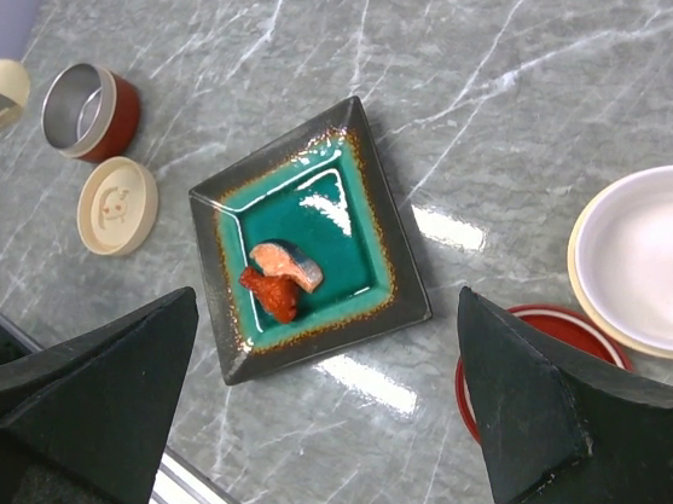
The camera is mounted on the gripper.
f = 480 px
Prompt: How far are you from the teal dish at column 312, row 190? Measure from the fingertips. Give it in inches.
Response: The straight-line distance between the gripper tips and the teal dish at column 312, row 190 is 11.9 inches.

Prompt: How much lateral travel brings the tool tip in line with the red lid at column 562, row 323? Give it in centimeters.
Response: The sideways correction needed to align the end effector with the red lid at column 562, row 323 is 16.1 centimeters right.

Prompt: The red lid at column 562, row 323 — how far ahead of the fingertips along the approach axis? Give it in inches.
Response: The remaining forward travel before the fingers are even with the red lid at column 562, row 323 is 3.5 inches.

